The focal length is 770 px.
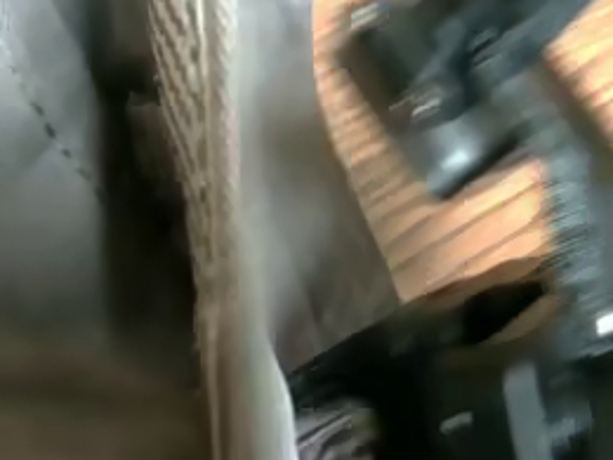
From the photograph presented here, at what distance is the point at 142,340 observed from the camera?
0.209m

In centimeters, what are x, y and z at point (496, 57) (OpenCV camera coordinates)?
(3.1, -2.8, 13.3)

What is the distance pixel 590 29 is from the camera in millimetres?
308

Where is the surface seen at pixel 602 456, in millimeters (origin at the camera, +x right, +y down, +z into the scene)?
(45, 35, 119)

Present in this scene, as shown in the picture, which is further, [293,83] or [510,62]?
[293,83]

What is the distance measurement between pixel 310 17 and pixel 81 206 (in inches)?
4.00

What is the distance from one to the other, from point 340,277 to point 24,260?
99 mm

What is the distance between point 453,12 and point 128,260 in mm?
115

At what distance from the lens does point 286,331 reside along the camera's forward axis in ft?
0.764

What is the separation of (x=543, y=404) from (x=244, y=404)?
0.157 ft

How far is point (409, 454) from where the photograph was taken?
0.134m

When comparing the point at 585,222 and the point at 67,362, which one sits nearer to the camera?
the point at 585,222

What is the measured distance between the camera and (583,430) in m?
0.119

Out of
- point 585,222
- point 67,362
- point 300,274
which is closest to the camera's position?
point 585,222

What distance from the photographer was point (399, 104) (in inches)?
5.48

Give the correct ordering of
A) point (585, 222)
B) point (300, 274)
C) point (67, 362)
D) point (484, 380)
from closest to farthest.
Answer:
point (484, 380) < point (585, 222) < point (67, 362) < point (300, 274)

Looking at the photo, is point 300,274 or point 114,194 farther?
point 300,274

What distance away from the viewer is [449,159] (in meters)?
0.138

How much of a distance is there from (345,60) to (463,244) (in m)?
0.140

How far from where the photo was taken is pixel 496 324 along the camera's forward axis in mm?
139

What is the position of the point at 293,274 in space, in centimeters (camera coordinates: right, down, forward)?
(-0.5, 1.4, 23.8)

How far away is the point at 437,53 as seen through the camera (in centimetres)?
13.6

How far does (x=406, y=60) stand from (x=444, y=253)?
0.139 metres
